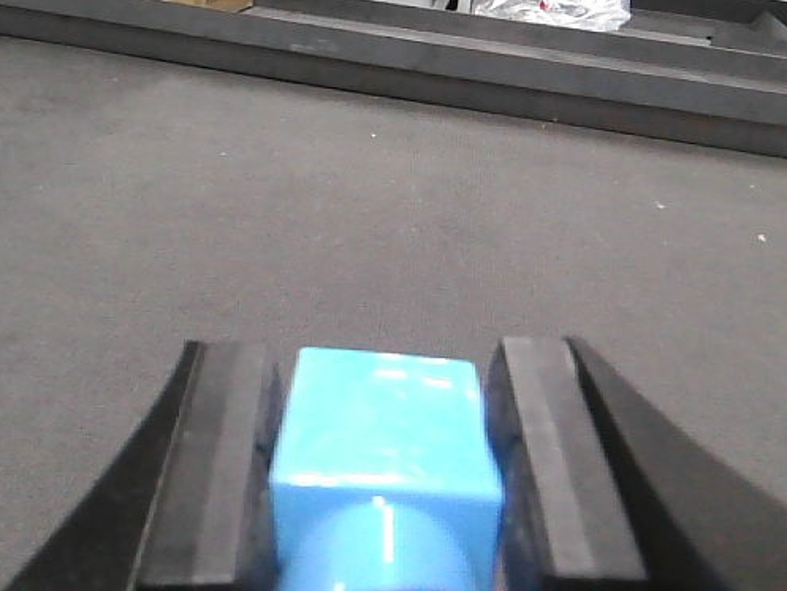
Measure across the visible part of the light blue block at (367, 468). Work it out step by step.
Physical span ≈ 2.7 cm
Edges: (271, 468), (498, 468)
Span in pixels = 498 - 271 = 227 px
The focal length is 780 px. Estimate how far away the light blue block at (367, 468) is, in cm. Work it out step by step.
Distance = focal length · physical span / span in pixels = 780 · 2.7 / 227 = 9.3 cm
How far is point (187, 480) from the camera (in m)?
0.088
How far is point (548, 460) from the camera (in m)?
0.107
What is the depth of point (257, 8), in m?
1.159
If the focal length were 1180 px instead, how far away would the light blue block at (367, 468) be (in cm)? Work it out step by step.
Distance = focal length · physical span / span in pixels = 1180 · 2.7 / 227 = 14.0 cm
